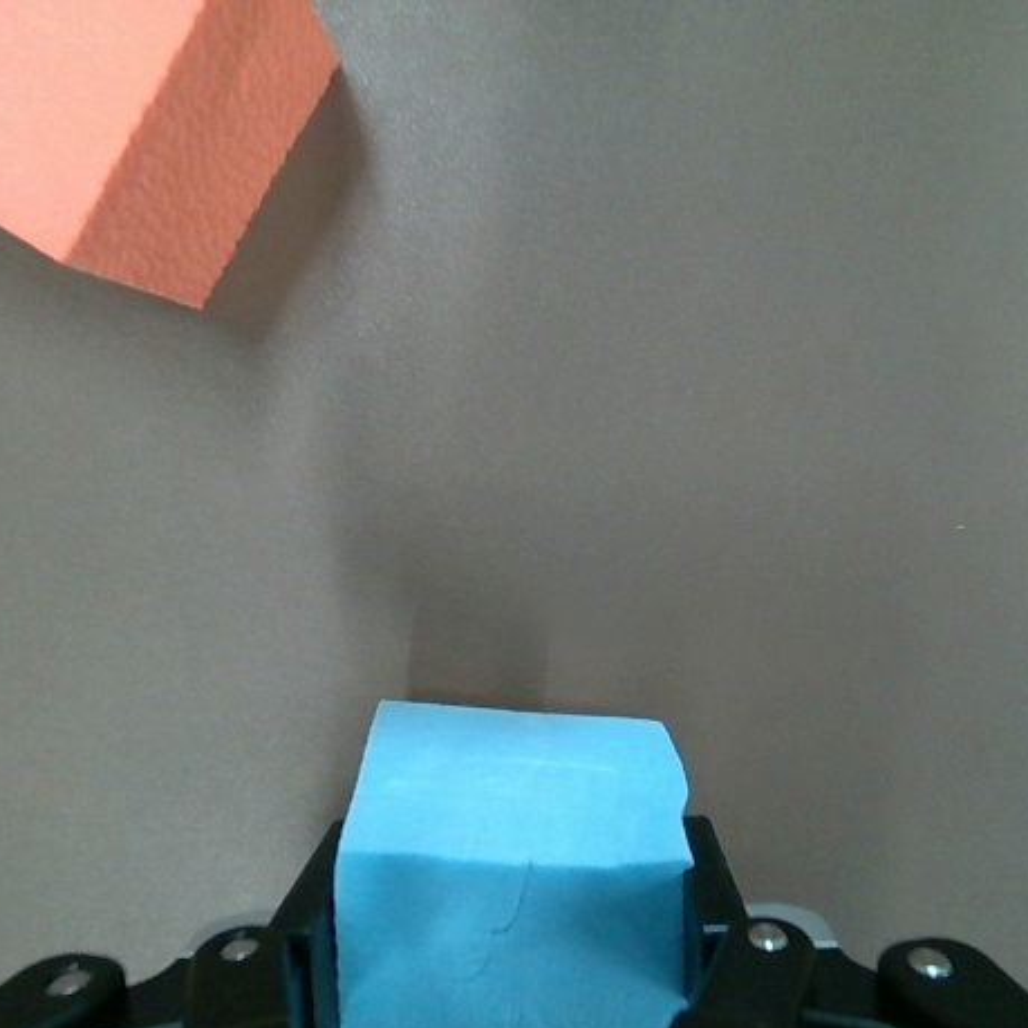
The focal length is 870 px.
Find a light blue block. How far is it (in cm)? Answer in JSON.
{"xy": [511, 863], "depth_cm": 12.6}
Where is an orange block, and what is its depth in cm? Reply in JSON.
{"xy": [117, 133], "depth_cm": 12.2}
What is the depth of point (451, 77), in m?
0.18
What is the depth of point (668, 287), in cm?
19.1
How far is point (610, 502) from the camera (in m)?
0.20
